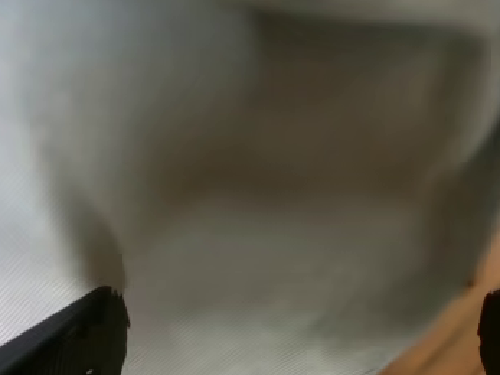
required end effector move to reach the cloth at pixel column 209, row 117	left: 18 millimeters / up: 38 millimeters / forward: 13 millimeters
